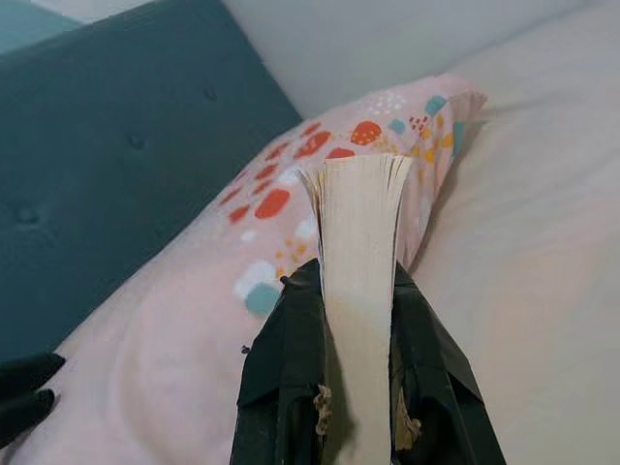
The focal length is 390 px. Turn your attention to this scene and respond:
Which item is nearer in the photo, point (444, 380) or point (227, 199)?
point (444, 380)

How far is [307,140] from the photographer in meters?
0.425

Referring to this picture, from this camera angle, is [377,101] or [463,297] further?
[377,101]

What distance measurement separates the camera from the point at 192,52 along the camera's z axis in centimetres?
84.4

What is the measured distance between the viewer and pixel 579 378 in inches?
8.57

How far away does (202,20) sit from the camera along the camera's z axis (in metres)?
0.881

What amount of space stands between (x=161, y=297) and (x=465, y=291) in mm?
241

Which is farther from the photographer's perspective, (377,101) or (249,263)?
(377,101)

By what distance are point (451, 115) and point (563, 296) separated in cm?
23.4

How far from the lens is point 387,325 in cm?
7.8

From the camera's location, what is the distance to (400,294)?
0.086m

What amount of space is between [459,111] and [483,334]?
26.4 centimetres

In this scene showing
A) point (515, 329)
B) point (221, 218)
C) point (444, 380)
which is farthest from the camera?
point (221, 218)

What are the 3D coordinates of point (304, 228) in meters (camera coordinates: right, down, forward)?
(-0.003, 0.001, 0.319)

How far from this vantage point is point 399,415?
67 millimetres

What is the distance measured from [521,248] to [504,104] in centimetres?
30.4

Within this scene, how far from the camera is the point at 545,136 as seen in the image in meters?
0.424

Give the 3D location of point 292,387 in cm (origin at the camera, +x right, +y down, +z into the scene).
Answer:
(-0.2, 2.5, 6.2)

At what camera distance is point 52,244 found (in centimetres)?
57.9

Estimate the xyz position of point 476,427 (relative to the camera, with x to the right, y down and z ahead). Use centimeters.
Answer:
(2.7, 3.2, 6.2)

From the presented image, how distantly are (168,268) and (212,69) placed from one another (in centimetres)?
66.5

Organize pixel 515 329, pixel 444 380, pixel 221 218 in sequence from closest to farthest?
pixel 444 380 → pixel 515 329 → pixel 221 218

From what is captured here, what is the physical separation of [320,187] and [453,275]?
28.1 cm
